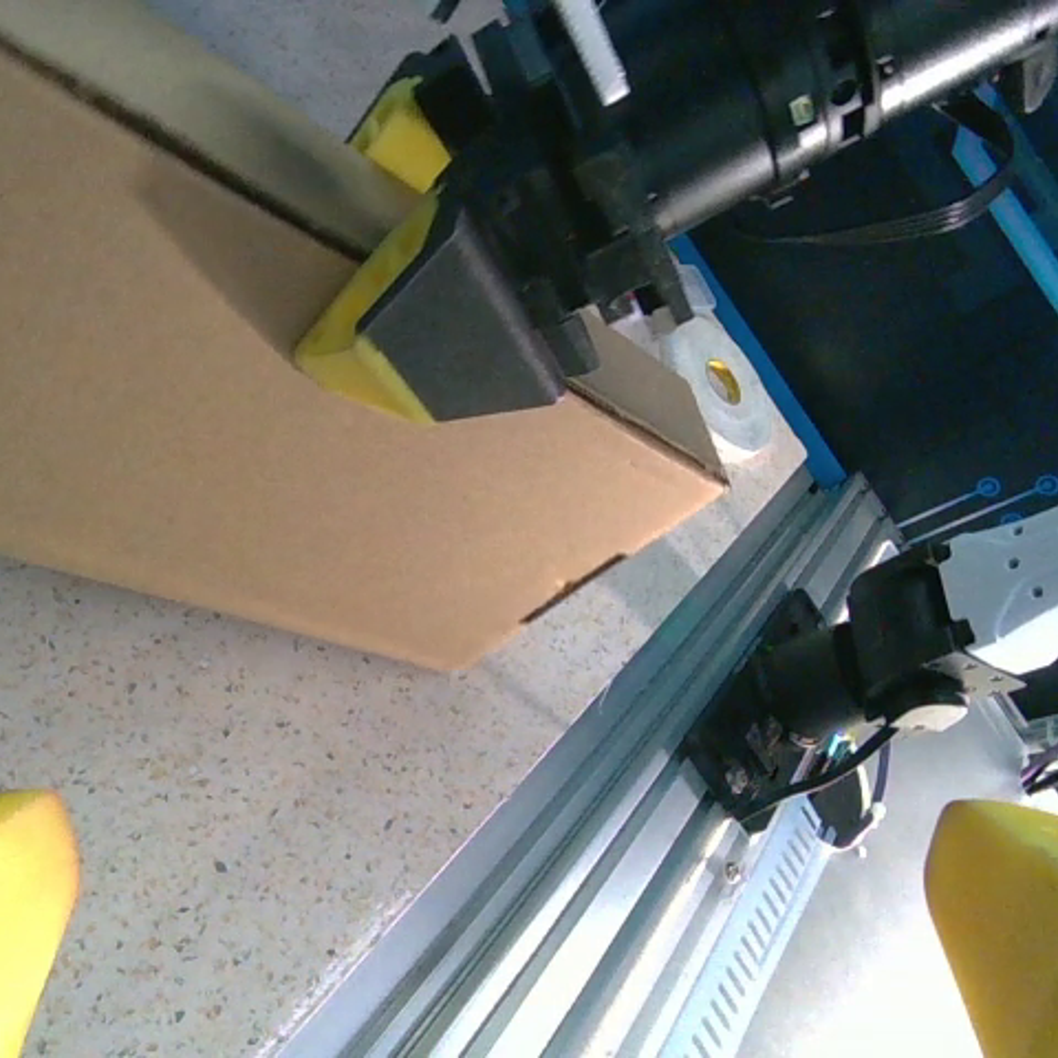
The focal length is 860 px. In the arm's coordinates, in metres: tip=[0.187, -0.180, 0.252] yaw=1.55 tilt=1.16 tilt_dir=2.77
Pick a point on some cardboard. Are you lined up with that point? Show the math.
Cardboard: pixel (47, 303)
Going straight down, the gripper lands at: (6, 976)
Error right in the image: about -0.058 m, after correcting for the viewing angle (in raw pixels, the point is right of the landing spot)
Error up in the image: about 0.134 m
Image right, in the arm's axes = (cos(yaw), sin(yaw)) = (cos(1.55), sin(1.55)) = (0.021, 1.000)
Image up, in the arm's axes = (-sin(yaw), cos(yaw)) = (-1.000, 0.021)
Move = error right * image right + error up * image up = -0.058 * (0.021, 1.000) + 0.134 * (-1.000, 0.021) = (-0.135, -0.055) m
New position = tip + move = (0.187, -0.180) + (-0.135, -0.055) = (0.052, -0.235) m
Length of the move = sqrt((-0.135)^2 + (-0.055)^2) = 0.146 m
Lined up (within 0.02 m)? 0.146 >= 0.02, so no
